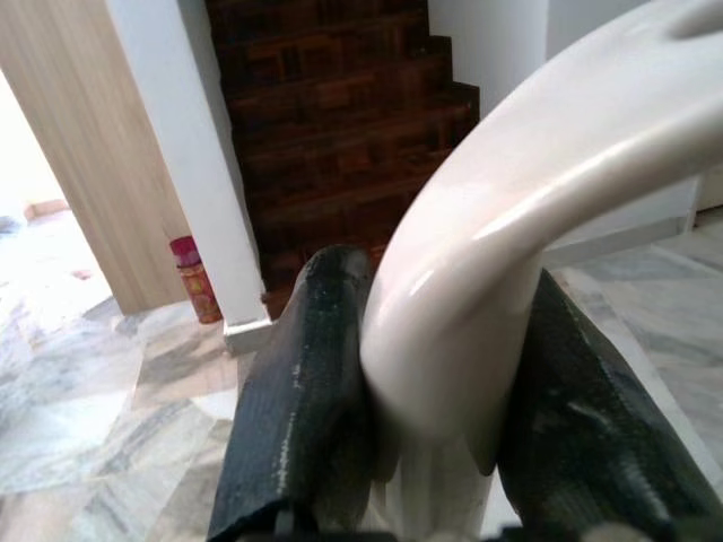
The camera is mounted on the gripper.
Please compare the spot at (x=112, y=424) and the spot at (x=150, y=504) and say which is nearer to the camera. Answer in JSON.
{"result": "spot at (x=150, y=504)"}
In this picture, how far from the camera is the spot at (x=215, y=146)? [m] A rough figure will do. Answer in JSON.
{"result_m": 1.04}
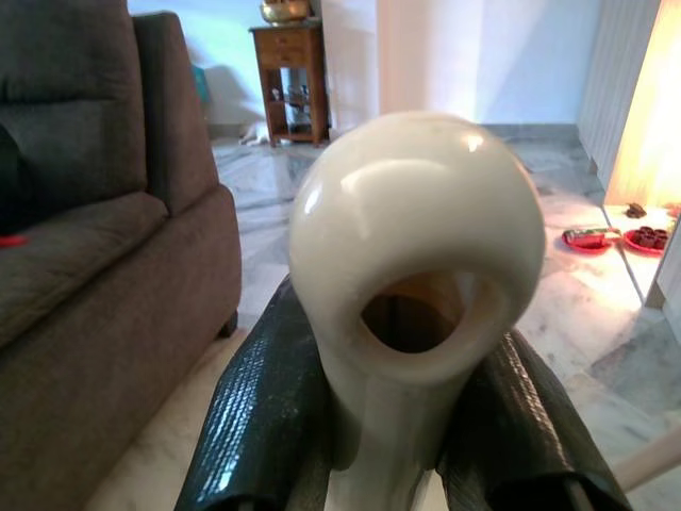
Please compare the spot at (x=106, y=229) and the spot at (x=311, y=342) and say which is nearer to the camera. Answer in JSON.
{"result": "spot at (x=311, y=342)"}
In this picture, how far from the camera is the spot at (x=567, y=345)? [m] A rough figure will do. Answer in JSON.
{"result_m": 1.11}
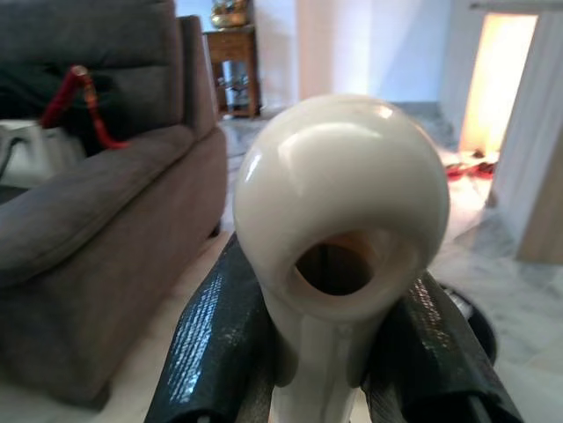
Please compare the spot at (x=116, y=263) and the spot at (x=541, y=316) and say which is nearer to the camera. Answer in JSON.
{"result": "spot at (x=116, y=263)"}
In this picture, how far from the camera is the spot at (x=29, y=89)? [m] A rough figure will do. Answer in JSON.
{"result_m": 0.87}
